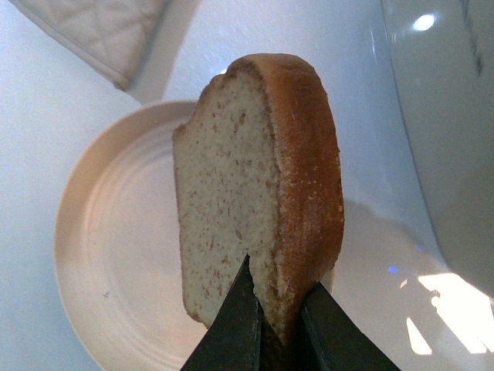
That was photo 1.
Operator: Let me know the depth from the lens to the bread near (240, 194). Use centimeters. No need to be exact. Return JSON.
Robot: {"estimate_cm": 10}
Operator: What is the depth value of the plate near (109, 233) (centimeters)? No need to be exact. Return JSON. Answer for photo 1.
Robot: {"estimate_cm": 27}
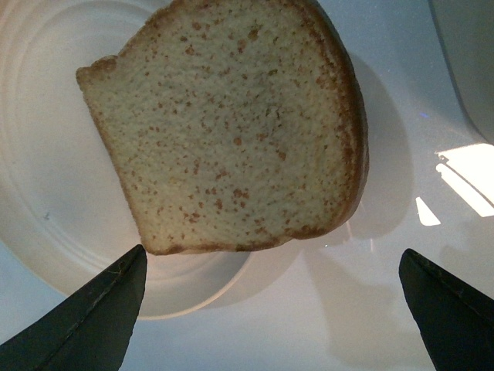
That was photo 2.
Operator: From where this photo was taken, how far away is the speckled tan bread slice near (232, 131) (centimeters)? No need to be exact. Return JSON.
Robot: {"estimate_cm": 13}
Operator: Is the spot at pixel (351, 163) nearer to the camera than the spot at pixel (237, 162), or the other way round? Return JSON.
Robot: {"estimate": "spot at pixel (351, 163)"}
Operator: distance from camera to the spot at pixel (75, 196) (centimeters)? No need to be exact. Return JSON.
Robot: {"estimate_cm": 22}
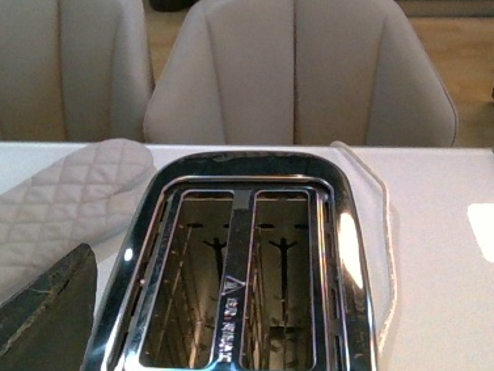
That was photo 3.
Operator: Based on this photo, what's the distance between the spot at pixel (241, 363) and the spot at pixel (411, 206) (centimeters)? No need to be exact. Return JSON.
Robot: {"estimate_cm": 44}
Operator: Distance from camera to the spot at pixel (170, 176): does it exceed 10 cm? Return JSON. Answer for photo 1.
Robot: {"estimate": true}
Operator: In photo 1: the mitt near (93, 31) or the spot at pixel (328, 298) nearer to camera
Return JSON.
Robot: {"estimate": "spot at pixel (328, 298)"}
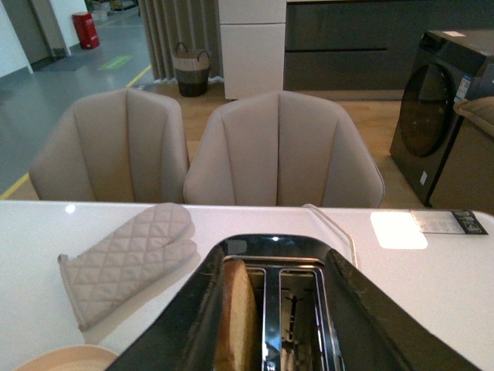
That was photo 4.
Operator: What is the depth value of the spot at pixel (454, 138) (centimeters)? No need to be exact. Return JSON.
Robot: {"estimate_cm": 155}
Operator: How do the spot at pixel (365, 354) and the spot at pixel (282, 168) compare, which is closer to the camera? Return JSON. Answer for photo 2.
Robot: {"estimate": "spot at pixel (282, 168)"}
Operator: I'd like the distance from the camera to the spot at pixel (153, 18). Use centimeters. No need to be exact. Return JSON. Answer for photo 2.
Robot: {"estimate_cm": 13}
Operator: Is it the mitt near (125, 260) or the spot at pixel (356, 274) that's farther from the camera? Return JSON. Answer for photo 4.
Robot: {"estimate": "mitt near (125, 260)"}
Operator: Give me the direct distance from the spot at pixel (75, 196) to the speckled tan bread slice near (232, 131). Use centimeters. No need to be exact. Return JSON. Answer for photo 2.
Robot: {"estimate_cm": 15}
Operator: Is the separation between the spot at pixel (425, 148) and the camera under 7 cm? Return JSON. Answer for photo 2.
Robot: {"estimate": false}
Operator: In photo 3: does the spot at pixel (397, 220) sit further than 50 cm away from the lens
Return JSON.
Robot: {"estimate": true}
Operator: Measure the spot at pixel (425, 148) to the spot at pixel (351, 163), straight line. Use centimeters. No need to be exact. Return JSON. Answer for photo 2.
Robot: {"estimate_cm": 8}
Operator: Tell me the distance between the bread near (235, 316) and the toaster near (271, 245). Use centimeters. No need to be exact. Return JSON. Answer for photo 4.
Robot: {"estimate_cm": 11}
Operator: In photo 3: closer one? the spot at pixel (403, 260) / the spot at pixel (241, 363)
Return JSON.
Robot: {"estimate": "spot at pixel (241, 363)"}
